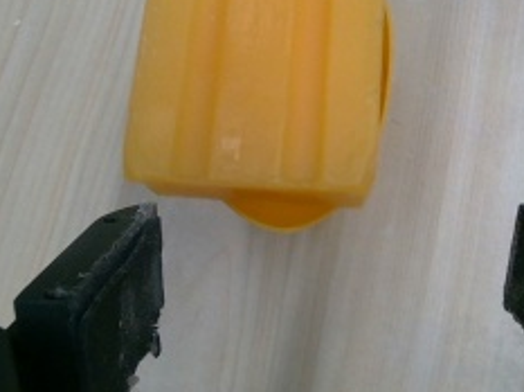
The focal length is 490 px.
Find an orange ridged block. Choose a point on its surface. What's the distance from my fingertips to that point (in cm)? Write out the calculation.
Where the fingertips would meet: at (334, 235), depth ≈ 11.4 cm
Orange ridged block: at (257, 100), depth ≈ 13.4 cm
Ahead = object depth - fingertip depth = 13.4 - 11.4 = 2.0 cm
Right of the fingertips ≈ -1.9 cm
Down from the fingertips ≈ -3.6 cm
Total distance = √(ahead² + right² + down²) = √(2.0² + (-1.9)² + (-3.6)²) = 4.5 cm
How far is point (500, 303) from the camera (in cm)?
19.9
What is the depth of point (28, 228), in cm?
22.6
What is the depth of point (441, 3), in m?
0.226
